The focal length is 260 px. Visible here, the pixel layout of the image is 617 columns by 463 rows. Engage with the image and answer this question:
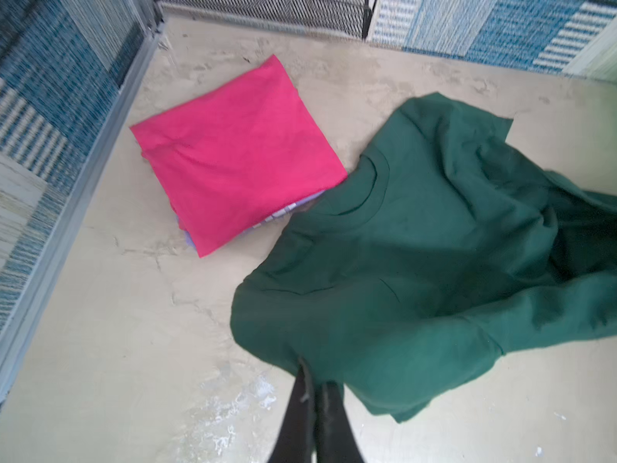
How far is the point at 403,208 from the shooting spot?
37.6 cm

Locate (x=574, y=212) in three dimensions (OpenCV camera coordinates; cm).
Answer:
(37.6, -2.5, 35.7)

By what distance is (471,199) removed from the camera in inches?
14.73

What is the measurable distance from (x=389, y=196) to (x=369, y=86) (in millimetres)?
216

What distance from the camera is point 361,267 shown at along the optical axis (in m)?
0.342

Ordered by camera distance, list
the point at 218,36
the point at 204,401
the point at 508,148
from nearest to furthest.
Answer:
the point at 204,401 < the point at 508,148 < the point at 218,36

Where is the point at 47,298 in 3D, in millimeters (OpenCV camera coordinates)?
(-316, 76, 324)

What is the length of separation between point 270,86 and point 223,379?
37.2 cm

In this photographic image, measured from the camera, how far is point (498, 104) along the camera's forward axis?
0.471 m

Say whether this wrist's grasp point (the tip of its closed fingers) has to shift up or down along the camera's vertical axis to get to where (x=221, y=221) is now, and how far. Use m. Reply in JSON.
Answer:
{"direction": "up", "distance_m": 0.060}

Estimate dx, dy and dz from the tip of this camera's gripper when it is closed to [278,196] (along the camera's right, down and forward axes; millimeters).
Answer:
(-41, -90, 240)

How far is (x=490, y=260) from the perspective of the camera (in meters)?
0.352

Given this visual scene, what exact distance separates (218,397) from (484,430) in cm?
30.8

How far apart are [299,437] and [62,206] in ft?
1.661

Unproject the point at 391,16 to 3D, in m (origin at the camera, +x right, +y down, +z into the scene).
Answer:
(0.156, -0.380, 0.474)

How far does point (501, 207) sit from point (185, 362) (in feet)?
1.493

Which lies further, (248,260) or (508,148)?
(508,148)

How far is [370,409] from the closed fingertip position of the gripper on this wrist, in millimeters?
197

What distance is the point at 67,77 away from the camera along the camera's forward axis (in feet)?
1.241

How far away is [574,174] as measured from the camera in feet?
1.411

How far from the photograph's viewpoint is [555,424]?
308mm

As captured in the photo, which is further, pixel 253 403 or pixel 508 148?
pixel 508 148

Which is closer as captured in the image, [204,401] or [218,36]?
[204,401]

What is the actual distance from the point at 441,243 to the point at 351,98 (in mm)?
274

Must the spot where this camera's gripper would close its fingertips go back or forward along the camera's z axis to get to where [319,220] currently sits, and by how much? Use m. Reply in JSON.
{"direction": "forward", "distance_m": 0.254}

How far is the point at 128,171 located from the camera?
37.7 centimetres

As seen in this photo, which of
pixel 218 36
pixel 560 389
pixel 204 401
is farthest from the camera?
pixel 218 36
